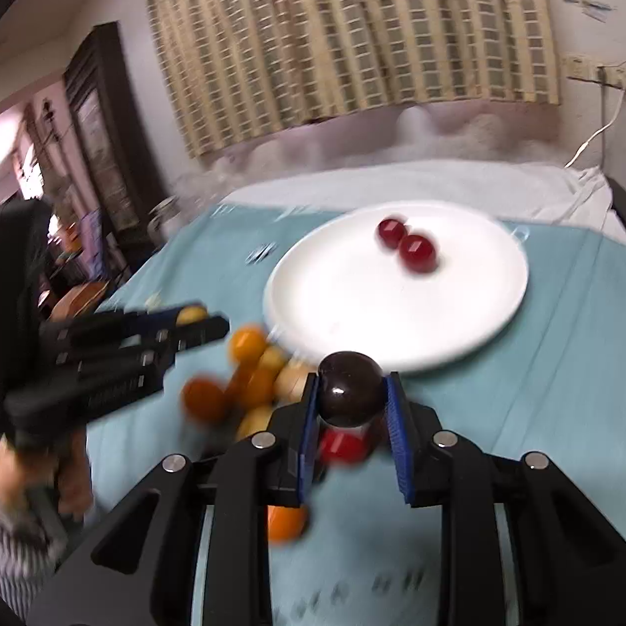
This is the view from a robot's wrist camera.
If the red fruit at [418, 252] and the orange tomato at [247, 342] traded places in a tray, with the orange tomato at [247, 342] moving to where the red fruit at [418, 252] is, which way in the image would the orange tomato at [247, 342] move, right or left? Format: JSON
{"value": "right"}
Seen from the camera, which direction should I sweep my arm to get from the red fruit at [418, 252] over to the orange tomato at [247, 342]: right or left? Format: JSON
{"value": "left"}
